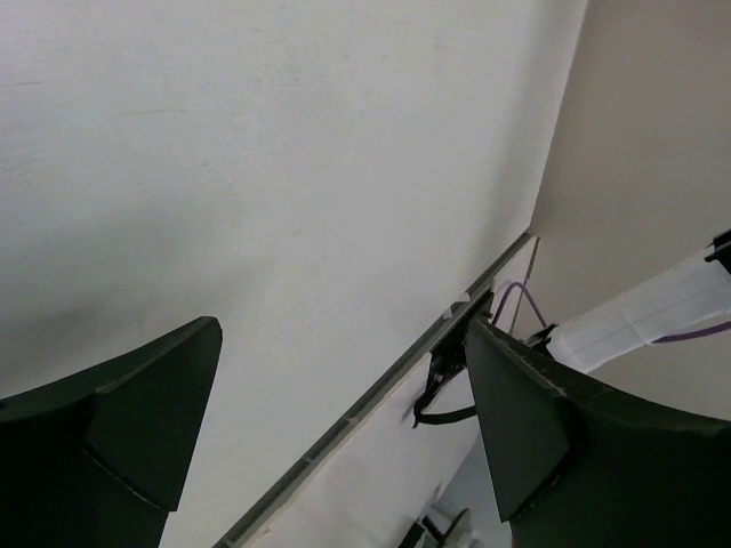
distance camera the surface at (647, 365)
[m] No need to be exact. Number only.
0.77
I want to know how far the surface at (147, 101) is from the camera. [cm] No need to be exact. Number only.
16
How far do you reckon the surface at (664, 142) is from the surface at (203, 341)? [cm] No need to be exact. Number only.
69
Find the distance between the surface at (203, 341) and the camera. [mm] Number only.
136
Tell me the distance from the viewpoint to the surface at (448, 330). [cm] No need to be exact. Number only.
55
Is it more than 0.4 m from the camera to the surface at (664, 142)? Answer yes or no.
Yes
